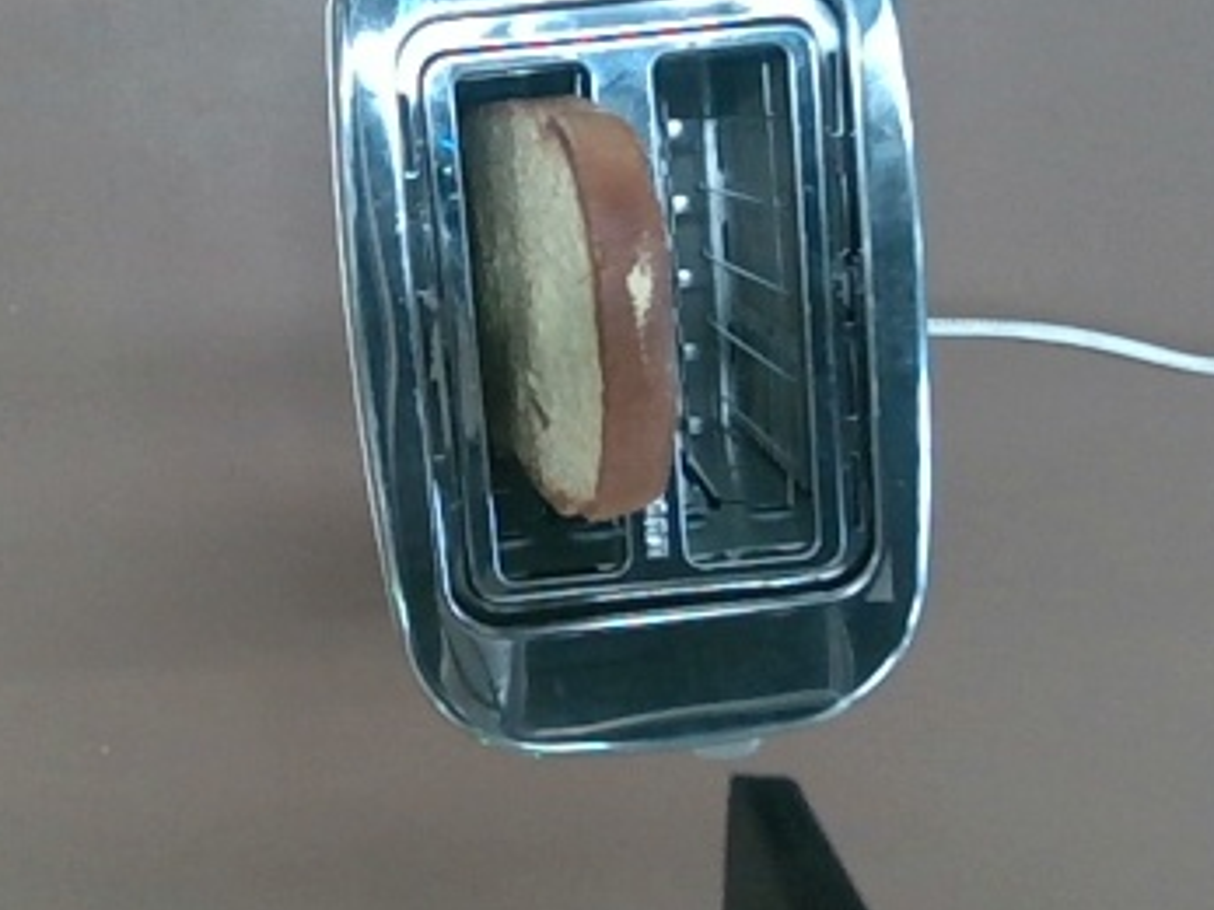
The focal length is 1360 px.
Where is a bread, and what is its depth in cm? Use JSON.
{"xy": [572, 299], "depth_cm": 32.6}
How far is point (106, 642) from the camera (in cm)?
56.4
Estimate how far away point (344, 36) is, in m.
0.355
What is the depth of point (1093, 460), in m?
0.553
